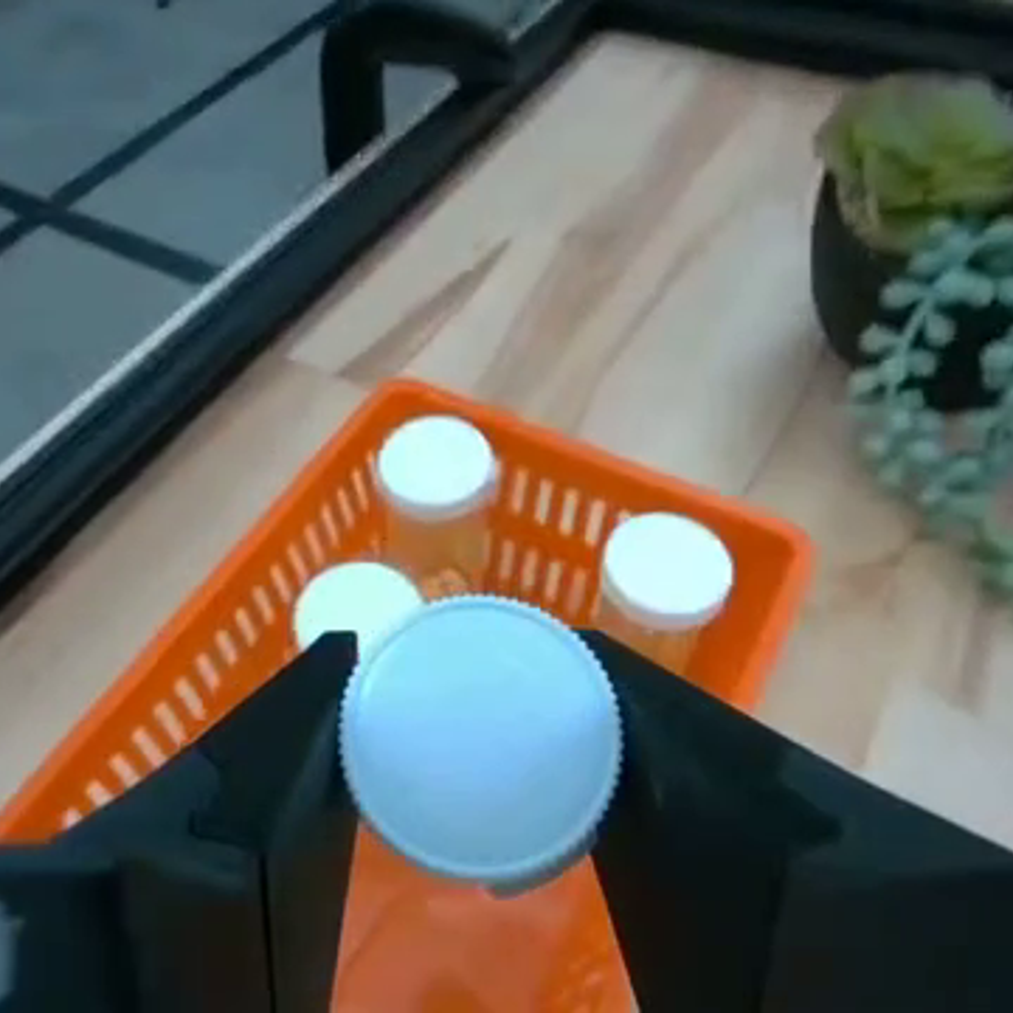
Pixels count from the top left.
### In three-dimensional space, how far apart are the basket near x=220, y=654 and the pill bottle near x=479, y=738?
Around 129 mm.

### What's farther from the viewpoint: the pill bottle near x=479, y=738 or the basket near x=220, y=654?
It would be the basket.

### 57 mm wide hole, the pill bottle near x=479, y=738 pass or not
Yes.

